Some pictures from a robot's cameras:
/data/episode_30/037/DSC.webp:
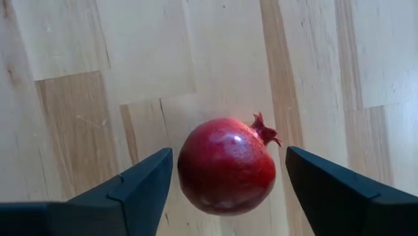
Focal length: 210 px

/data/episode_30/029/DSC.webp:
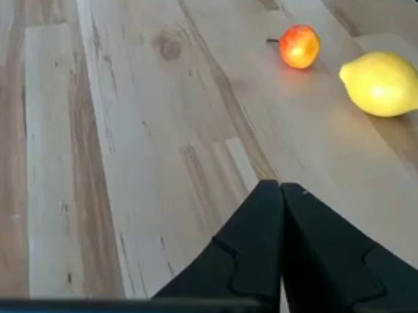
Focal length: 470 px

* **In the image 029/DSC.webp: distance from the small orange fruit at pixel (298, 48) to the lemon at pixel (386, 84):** 7.6 centimeters.
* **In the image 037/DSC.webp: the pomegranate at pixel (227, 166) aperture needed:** 4.8 centimeters.
